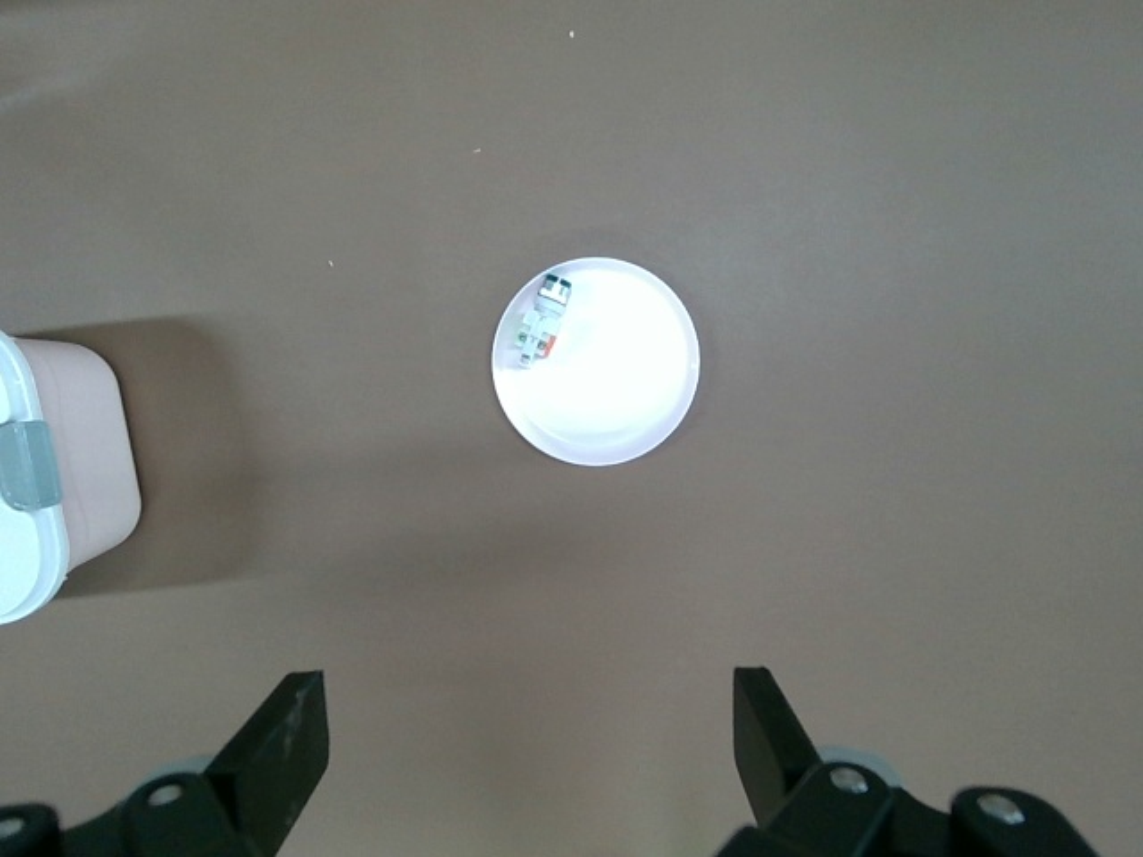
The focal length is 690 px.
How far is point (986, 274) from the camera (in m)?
0.606
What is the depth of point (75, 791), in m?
0.708
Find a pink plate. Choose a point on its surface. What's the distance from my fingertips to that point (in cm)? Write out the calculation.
Where the fingertips would meet: pixel (530, 682), depth ≈ 16.4 cm
Pink plate: pixel (617, 404), depth ≈ 63.0 cm
Forward = object depth - fingertip depth = 63.0 - 16.4 = 46.6 cm
Right of the fingertips ≈ 4.8 cm
Down from the fingertips ≈ -8.4 cm
Total distance = √(forward² + right² + down²) = √(46.6² + 4.8² + (-8.4)²) = 47.6 cm
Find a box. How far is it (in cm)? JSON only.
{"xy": [47, 482], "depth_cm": 50.7}
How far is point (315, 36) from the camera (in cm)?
60.5
